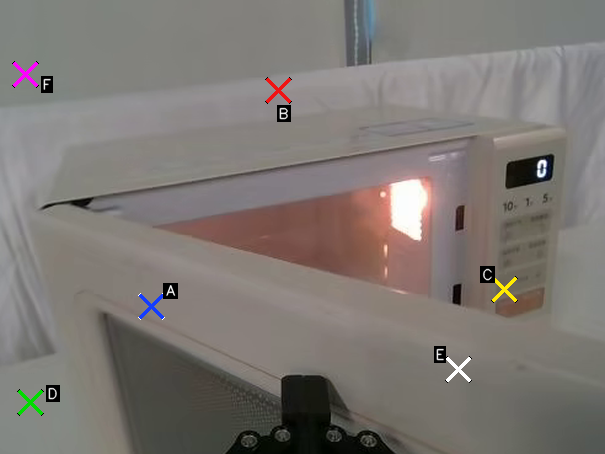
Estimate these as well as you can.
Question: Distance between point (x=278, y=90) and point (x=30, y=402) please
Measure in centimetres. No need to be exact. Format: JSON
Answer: {"result_cm": 50}

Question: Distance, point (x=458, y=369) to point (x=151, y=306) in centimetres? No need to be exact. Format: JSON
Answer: {"result_cm": 14}

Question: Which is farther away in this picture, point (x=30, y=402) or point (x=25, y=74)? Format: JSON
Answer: {"result": "point (x=25, y=74)"}

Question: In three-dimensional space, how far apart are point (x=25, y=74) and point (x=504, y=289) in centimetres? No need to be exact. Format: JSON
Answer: {"result_cm": 79}

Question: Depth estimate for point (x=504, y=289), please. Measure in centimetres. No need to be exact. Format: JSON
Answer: {"result_cm": 46}

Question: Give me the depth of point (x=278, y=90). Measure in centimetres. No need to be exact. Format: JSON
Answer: {"result_cm": 68}

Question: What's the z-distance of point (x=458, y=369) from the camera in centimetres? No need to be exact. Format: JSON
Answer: {"result_cm": 15}

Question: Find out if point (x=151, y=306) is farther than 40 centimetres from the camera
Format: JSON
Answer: {"result": false}

